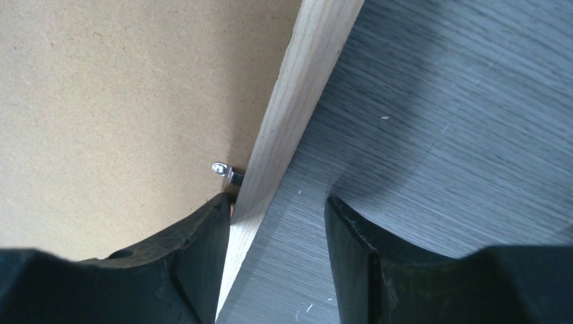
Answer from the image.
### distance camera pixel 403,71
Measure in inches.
About 4.0 inches.

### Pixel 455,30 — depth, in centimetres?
Somewhere near 8.9 centimetres.

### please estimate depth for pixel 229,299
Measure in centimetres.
25.1 centimetres, roughly.

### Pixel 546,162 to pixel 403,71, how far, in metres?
Looks like 0.067 metres.

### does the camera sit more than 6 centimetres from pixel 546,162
yes

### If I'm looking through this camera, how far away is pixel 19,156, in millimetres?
165 millimetres.

